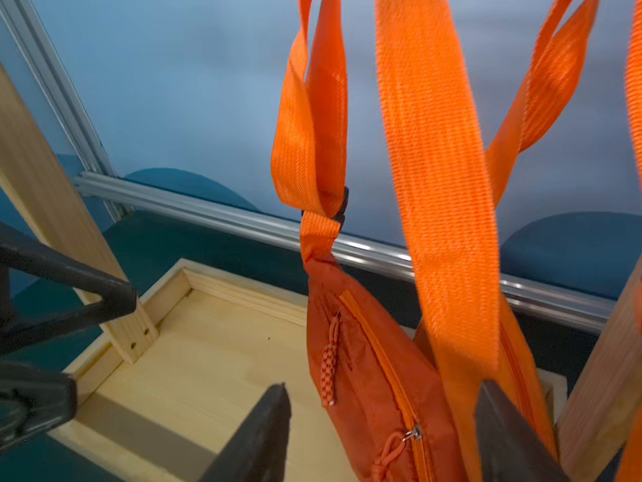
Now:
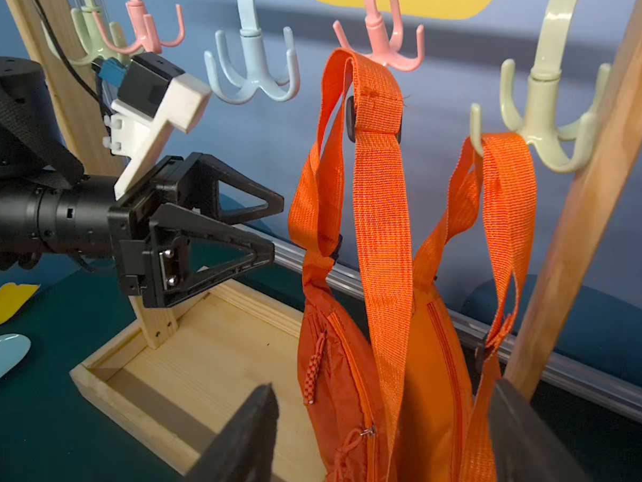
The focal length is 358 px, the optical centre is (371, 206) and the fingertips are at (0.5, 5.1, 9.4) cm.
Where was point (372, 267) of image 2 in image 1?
[420, 206]
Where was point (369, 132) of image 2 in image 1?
out of view
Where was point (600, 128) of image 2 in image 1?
out of view
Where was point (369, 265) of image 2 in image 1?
[414, 203]
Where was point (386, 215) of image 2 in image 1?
[438, 115]
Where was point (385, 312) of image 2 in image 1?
[449, 276]
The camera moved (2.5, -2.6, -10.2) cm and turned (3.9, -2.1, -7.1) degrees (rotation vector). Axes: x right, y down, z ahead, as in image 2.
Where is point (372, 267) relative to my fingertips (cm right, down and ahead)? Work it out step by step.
Same point in image 1: (420, 206)
Lens distortion: small
Without the rotation = (420, 206) rotated by (-3.9, 2.1, 7.1) degrees = (432, 237)
Shift in x = 432 − 372 = 60 px
Pixels from centre = 432 − 371 = 61 px
Depth = (focal length × move right − pixels from centre × move ahead) / shift = (358 × 2.5 − 61 × (-10.2)) / 60 = (895 − (-622.2)) / 60 = 1517.2 / 60 = 25.3 cm
Right of the camera ≈ 0.1 cm
Down from the camera ≈ 4.0 cm
From the fingertips = (right, down, depth) − fingertips = (0.1, 4.0, 25.3) − (0.5, 5.1, 9.4) = (-0.4, -1.1, 15.9) cm
Between the fingers? no
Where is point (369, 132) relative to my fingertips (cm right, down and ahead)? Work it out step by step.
Same point in image 1: out of view, so can't triangulate
Estimated depth ≈ 23.7 cm
Right of the camera ≈ -0.1 cm
Down from the camera ≈ -4.5 cm
From the fingertips = (right, down, depth) − fingertips = (-0.1, -4.5, 23.7) − (0.5, 5.1, 9.4) = (-0.6, -9.6, 14.3) cm
Between the fingers? no
